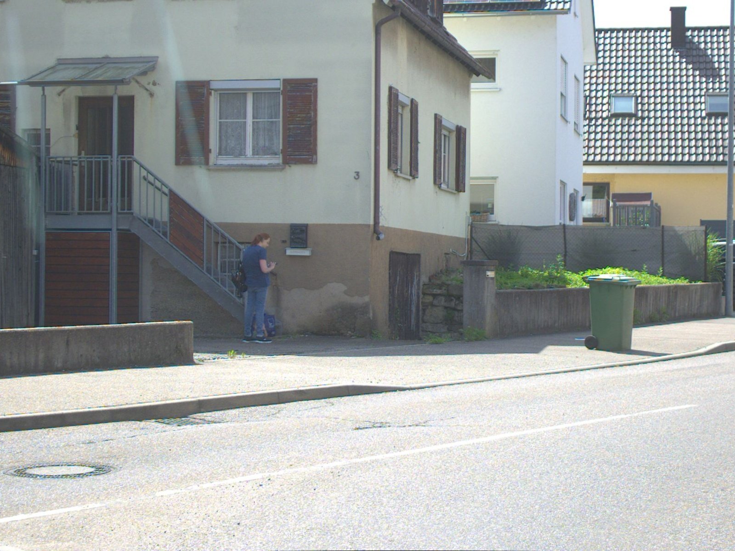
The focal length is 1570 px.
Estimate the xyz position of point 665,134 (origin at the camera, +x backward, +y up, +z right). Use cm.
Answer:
(-4786, 428, 910)

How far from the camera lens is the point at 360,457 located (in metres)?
10.9

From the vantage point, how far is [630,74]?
49913 mm

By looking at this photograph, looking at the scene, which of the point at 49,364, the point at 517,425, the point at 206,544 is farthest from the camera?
the point at 49,364

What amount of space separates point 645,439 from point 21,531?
5423mm

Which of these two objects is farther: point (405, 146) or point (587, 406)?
point (405, 146)

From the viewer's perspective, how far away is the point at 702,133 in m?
47.7

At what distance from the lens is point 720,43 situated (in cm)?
5054

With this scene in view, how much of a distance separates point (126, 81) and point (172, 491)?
599 inches

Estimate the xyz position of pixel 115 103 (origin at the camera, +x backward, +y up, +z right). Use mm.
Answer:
(-25563, 2774, -4079)

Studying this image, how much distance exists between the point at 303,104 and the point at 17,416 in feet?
40.8

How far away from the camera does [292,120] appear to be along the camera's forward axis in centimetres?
2499

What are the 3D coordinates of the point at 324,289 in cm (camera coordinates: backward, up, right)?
(-2459, -22, -68)

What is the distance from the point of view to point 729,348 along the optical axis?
2308cm

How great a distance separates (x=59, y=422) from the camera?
42.7 feet

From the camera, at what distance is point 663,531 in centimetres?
826

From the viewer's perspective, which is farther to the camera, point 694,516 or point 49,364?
point 49,364

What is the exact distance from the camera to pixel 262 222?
24818 millimetres

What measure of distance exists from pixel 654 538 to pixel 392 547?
1380 mm

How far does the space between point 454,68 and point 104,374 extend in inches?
600

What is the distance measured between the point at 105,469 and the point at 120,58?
51.9 ft

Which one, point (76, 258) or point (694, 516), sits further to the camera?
point (76, 258)

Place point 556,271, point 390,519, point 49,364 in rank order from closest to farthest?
point 390,519 < point 49,364 < point 556,271
